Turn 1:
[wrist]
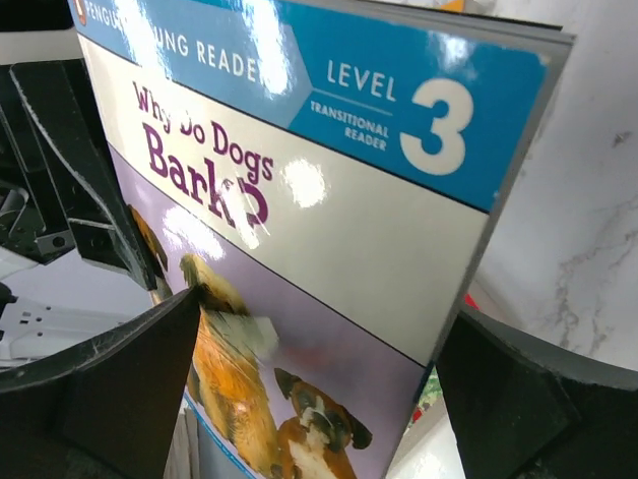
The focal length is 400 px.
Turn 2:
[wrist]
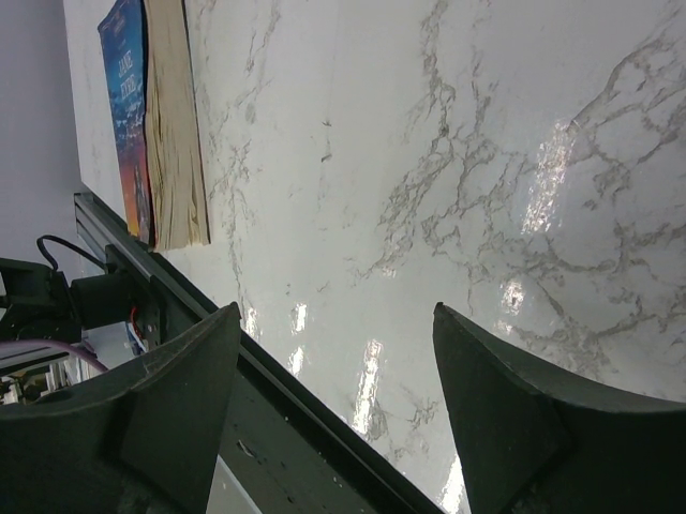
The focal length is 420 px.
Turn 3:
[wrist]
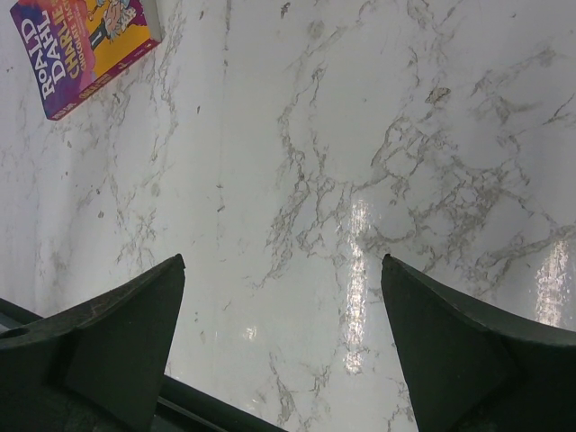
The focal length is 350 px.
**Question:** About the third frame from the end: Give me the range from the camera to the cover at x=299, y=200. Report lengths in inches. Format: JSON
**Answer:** {"result_in": 3.5}

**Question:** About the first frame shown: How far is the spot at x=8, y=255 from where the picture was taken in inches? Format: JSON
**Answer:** {"result_in": 12.3}

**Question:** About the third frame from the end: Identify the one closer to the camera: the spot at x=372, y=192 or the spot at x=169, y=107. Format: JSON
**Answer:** {"result": "spot at x=372, y=192"}

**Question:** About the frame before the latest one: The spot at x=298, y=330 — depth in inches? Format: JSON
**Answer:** {"result_in": 11.1}

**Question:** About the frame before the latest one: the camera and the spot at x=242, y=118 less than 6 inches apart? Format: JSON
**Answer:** {"result": false}

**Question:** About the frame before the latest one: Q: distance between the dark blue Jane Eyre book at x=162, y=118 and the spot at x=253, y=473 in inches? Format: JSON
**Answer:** {"result_in": 12.0}

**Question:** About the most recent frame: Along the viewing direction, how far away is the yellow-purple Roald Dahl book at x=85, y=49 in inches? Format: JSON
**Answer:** {"result_in": 14.0}

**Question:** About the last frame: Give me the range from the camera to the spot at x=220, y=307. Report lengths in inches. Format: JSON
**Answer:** {"result_in": 11.2}

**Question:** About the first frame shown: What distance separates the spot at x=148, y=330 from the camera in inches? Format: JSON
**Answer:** {"result_in": 4.1}

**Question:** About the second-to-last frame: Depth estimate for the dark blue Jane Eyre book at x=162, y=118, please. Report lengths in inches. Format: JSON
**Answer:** {"result_in": 12.8}

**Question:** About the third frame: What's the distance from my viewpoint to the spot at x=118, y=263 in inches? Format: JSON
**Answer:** {"result_in": 14.1}

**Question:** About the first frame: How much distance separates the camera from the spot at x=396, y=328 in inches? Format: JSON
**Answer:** {"result_in": 3.4}

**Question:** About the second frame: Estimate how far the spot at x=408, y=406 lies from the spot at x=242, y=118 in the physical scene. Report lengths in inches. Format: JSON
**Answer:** {"result_in": 8.5}

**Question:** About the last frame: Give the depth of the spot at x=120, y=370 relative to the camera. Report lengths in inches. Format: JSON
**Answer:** {"result_in": 3.6}

